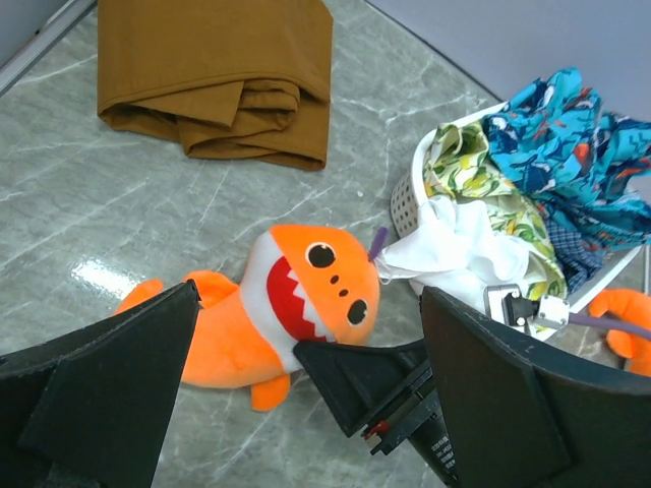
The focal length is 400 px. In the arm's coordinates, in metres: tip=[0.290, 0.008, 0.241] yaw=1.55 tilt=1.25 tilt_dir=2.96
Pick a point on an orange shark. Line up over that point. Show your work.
Orange shark: at (308, 287)
Spot straight below the gripper: (216, 339)
Gap right in the image ~ 0.056 m
Gap up in the image ~ 0.038 m
Image right, in the arm's axes = (cos(yaw), sin(yaw)) = (cos(1.55), sin(1.55)) = (0.021, 1.000)
Image up, in the arm's axes = (-sin(yaw), cos(yaw)) = (-1.000, 0.021)
Move = gap right * image right + gap up * image up = 0.056 * (0.021, 1.000) + 0.038 * (-1.000, 0.021) = (-0.037, 0.057) m
Target = tip + move = (0.290, 0.008) + (-0.037, 0.057) = (0.253, 0.065) m
Length of the move = sqrt((-0.037)**2 + 0.057**2) = 0.068 m
Lined up before moving (within 0.02 m)? 0.068 >= 0.02, so no
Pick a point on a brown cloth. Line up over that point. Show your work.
Brown cloth: at (225, 78)
Spot straight below the gripper: (216, 339)
Gap right in the image ~ -0.021 m (measured in the arm's xy plane; from this camera angle, the point appears right of the landing spot)
Gap up in the image ~ 0.218 m
Image right, in the arm's axes = (cos(yaw), sin(yaw)) = (cos(1.55), sin(1.55)) = (0.021, 1.000)
Image up, in the arm's axes = (-sin(yaw), cos(yaw)) = (-1.000, 0.021)
Move = gap right * image right + gap up * image up = -0.021 * (0.021, 1.000) + 0.218 * (-1.000, 0.021) = (-0.218, -0.016) m
Target = tip + move = (0.290, 0.008) + (-0.218, -0.016) = (0.072, -0.008) m
Length of the move = sqrt((-0.218)**2 + (-0.016)**2) = 0.219 m
Lined up before moving (within 0.02 m)? 0.219 >= 0.02, so no
